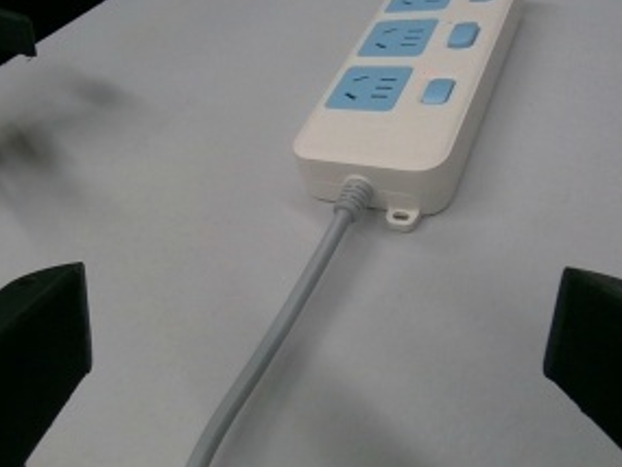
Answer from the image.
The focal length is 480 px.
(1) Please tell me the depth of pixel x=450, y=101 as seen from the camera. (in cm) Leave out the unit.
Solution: 21
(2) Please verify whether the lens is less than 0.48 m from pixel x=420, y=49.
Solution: yes
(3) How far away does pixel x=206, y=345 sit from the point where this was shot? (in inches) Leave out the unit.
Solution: 8
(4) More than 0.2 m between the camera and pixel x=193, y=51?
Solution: yes
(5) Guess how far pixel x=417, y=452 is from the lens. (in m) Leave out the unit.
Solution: 0.15
